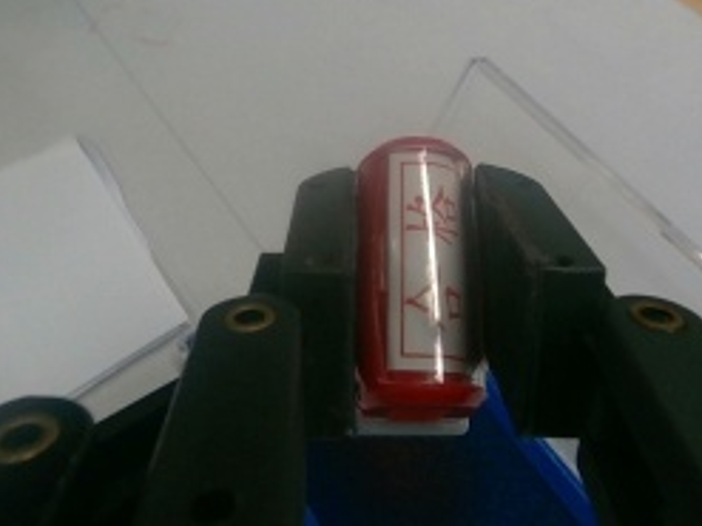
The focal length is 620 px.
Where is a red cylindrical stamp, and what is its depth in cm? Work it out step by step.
Location: (416, 302)
Endpoints: (420, 137), (420, 419)
Apparent size = 419 − 137 = 282 px
Physical size ≈ 4.5 cm
Depth = focal length × physical size / apparent size = 620 × 4.5 / 282 = 9.9 cm
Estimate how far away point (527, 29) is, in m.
0.350
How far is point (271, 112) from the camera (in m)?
0.300
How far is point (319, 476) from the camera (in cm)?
19.3
